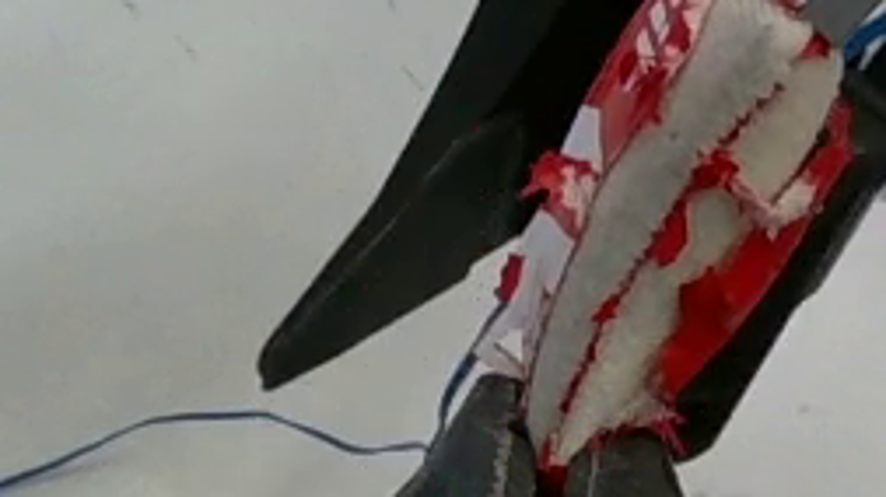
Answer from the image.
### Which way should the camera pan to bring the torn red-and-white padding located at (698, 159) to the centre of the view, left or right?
right

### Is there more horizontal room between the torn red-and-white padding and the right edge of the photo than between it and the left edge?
no

